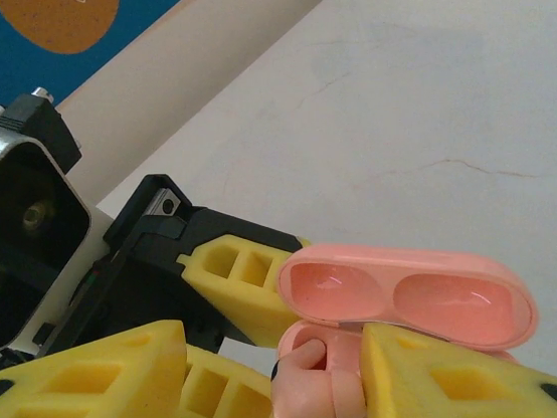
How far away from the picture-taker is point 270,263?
0.404 ft

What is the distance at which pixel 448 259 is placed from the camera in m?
0.086

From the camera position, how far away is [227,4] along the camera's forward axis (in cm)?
65.8

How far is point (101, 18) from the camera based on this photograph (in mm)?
558

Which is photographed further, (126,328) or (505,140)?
(505,140)

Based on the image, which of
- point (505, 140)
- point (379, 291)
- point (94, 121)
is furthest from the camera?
point (94, 121)

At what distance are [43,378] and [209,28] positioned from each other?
686 millimetres

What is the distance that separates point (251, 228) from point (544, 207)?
0.862 feet

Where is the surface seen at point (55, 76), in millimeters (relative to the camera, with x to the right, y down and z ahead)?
(-323, -192, 556)

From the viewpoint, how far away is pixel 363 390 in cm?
8.9

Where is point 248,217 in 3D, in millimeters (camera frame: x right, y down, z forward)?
(-32, 9, 431)

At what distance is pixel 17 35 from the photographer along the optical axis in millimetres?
510

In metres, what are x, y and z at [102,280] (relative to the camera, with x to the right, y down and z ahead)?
(-0.057, 0.023, 0.126)

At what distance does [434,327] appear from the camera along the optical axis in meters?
0.094

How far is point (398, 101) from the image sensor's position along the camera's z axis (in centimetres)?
43.4

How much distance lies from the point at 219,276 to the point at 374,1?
0.596 metres

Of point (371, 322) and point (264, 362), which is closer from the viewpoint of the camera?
point (371, 322)

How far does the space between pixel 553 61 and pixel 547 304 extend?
0.246 metres

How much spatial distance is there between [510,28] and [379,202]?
0.827 ft

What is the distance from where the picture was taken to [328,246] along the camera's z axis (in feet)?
0.333

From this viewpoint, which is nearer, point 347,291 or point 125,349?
point 125,349

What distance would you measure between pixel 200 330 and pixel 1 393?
0.093 m

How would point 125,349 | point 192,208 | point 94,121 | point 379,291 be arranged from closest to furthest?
point 125,349 < point 379,291 < point 192,208 < point 94,121
